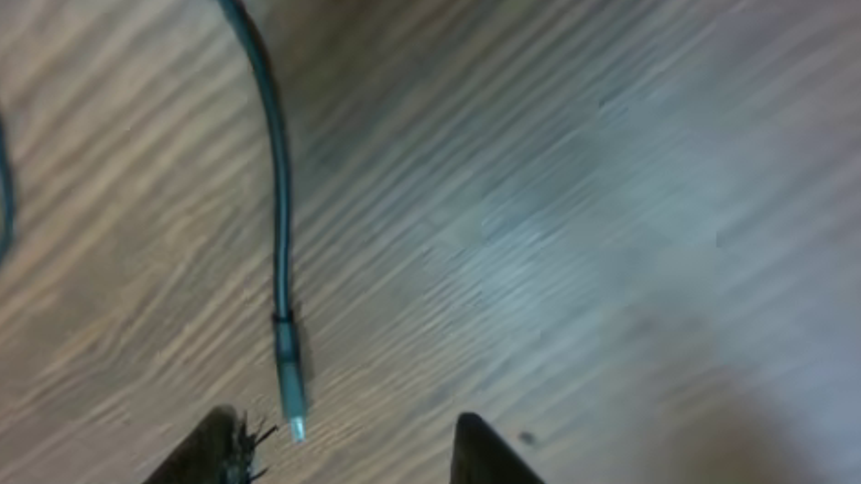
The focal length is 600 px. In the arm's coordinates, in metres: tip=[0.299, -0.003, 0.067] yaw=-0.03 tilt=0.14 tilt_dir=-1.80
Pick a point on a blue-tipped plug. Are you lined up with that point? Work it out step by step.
Blue-tipped plug: at (294, 398)
Going straight down, the gripper lands at: (368, 202)
Gap right in the image ≈ -0.024 m
Gap up in the image ≈ -0.076 m
Image right, in the arm's axes = (cos(yaw), sin(yaw)) = (cos(-0.03), sin(-0.03)) = (1.000, -0.030)
Image up, in the arm's axes = (-sin(yaw), cos(yaw)) = (0.030, 1.000)
Move = gap right × image right + gap up × image up = -0.024 × (1.000, -0.030) + (-0.076) × (0.030, 1.000) = (-0.026, -0.075) m
New position = tip + move = (0.299, -0.003) + (-0.026, -0.075) = (0.273, -0.078) m
Length of the move = √((-0.026)² + (-0.075)²) = 0.079 m
Lined up (within 0.02 m)? 0.079 ≥ 0.02, so no
